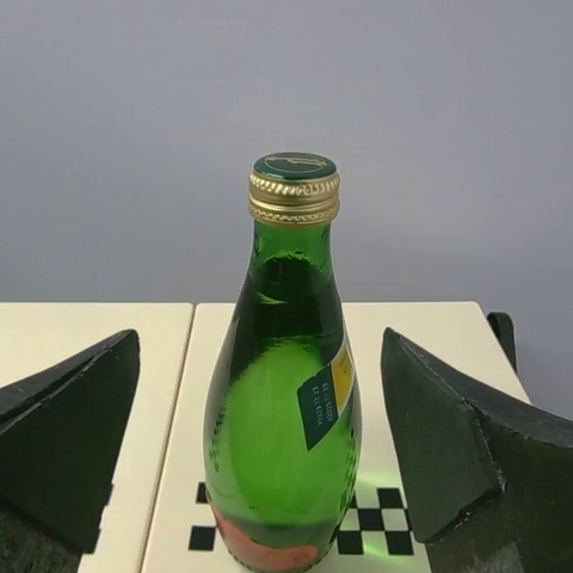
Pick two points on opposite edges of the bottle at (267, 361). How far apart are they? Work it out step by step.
Actual size ~ 5.1 cm
Endpoints: (218, 360), (354, 364)
Size in the image = sqrt((354 - 218)**2 + (364 - 360)**2) = 136 px
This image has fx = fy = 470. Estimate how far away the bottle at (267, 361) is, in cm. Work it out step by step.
Depth = focal length * actual size / size in the image = 470 * 5.1 / 136 = 17.6 cm
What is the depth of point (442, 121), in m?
0.417
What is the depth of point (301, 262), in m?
0.144
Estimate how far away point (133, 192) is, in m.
0.526
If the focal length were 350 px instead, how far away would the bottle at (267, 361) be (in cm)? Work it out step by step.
Depth = focal length * actual size / size in the image = 350 * 5.1 / 136 = 13.1 cm
